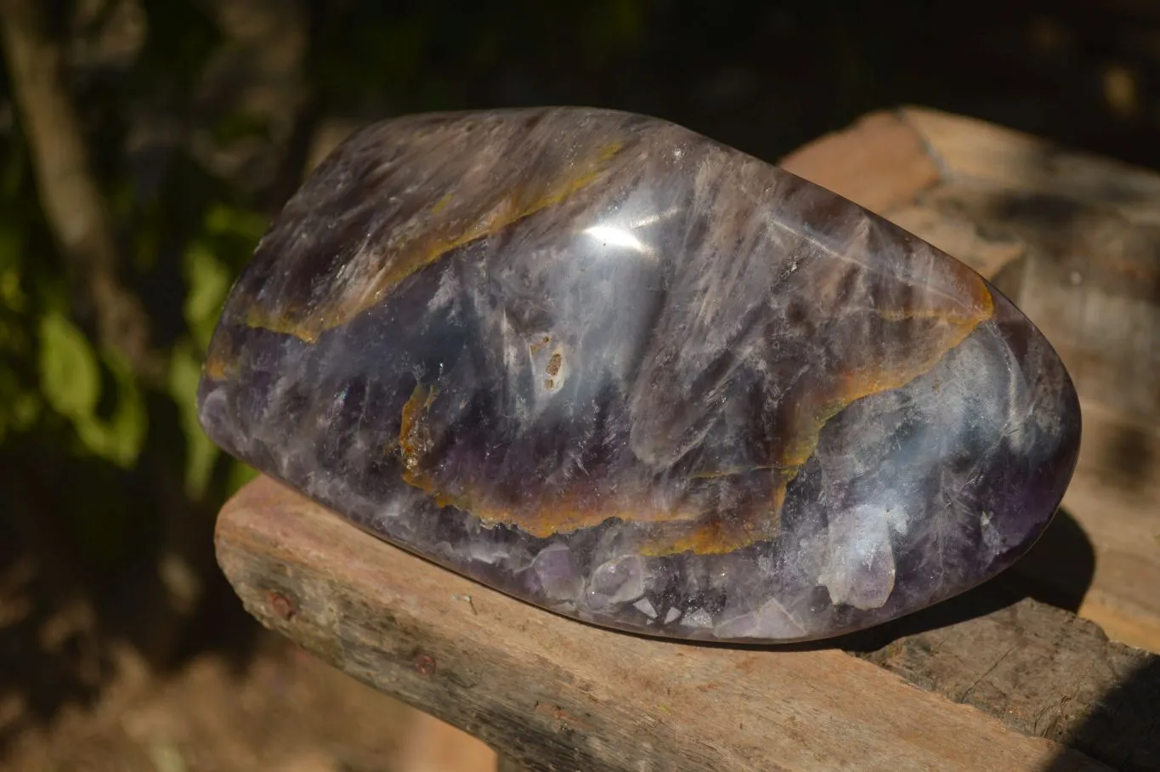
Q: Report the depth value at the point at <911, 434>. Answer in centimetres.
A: 32.2 cm, roughly.
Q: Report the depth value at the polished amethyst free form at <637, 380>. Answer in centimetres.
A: 32.7 cm, roughly.
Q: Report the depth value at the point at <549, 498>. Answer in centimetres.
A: 33.1 cm, roughly.
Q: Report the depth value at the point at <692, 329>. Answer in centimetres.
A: 32.6 cm, roughly.
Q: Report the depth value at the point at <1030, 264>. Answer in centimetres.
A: 41.2 cm, roughly.
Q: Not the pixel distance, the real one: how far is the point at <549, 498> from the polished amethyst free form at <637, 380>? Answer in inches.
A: I'd say 1.0 in.
